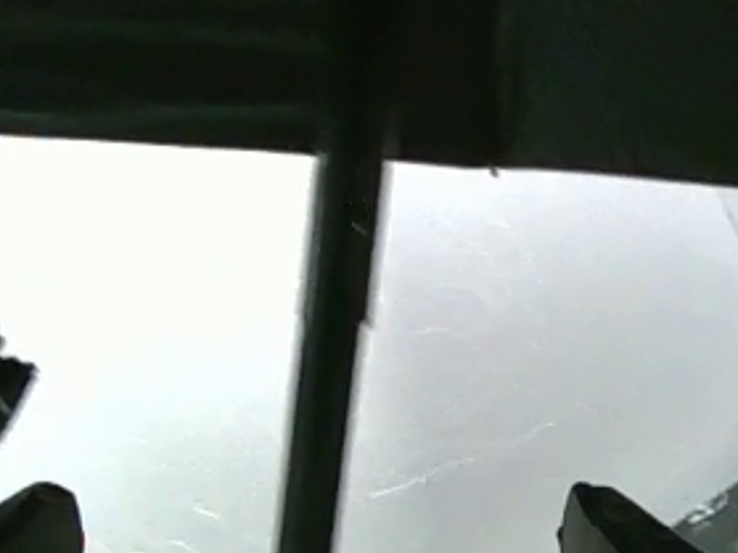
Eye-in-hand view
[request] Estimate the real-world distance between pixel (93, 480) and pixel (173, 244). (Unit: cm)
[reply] 19 cm
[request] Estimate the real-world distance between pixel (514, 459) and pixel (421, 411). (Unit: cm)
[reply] 9 cm
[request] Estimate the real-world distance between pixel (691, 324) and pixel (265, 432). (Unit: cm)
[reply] 37 cm
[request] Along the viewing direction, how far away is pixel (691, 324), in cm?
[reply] Around 97 cm.
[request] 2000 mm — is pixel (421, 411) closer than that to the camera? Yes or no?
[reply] yes
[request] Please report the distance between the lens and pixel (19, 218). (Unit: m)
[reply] It's 0.84 m away.
